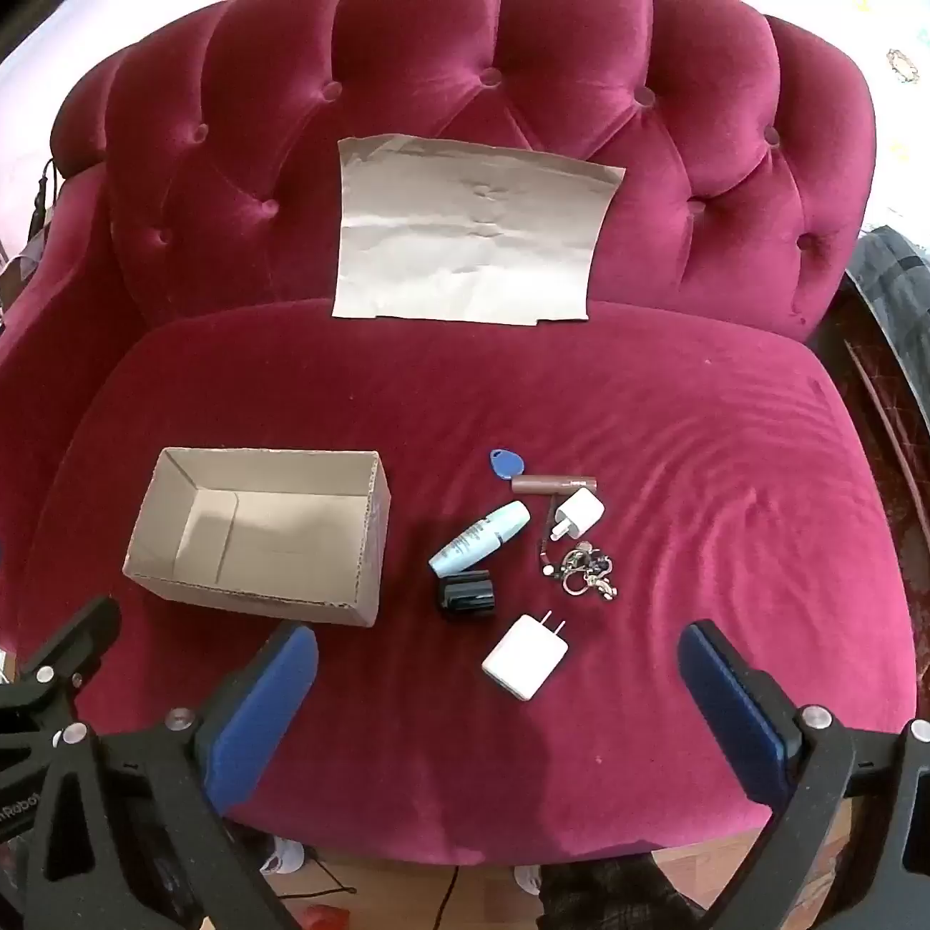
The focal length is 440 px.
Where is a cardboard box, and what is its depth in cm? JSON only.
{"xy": [259, 534], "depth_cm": 34.9}
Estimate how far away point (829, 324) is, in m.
0.673
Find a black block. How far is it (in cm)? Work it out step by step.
Position in the image: (468, 596)
Endpoints: (436, 592), (493, 592)
Apparent size = 493 - 436 = 57 px
Real size ≈ 4.2 cm
Distance from the camera = focal length * real size / apparent size = 440 * 4.2 / 57 = 32.4 cm
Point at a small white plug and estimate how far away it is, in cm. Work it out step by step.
Position in the image: (579, 517)
Endpoints: (550, 537), (597, 498)
Apparent size = sqrt((597 - 550)^2 + (537 - 498)^2) = 61 px
Real size ≈ 5.0 cm
Distance from the camera = focal length * real size / apparent size = 440 * 5.0 / 61 = 36.1 cm
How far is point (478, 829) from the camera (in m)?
0.257
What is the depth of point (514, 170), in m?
0.376
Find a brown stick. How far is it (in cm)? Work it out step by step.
Position in the image: (554, 485)
Endpoints: (511, 484), (596, 486)
Apparent size = sqrt((596 - 511)^2 + (486 - 484)^2) = 85 px
Real size ≈ 7.4 cm
Distance from the camera = focal length * real size / apparent size = 440 * 7.4 / 85 = 38.3 cm
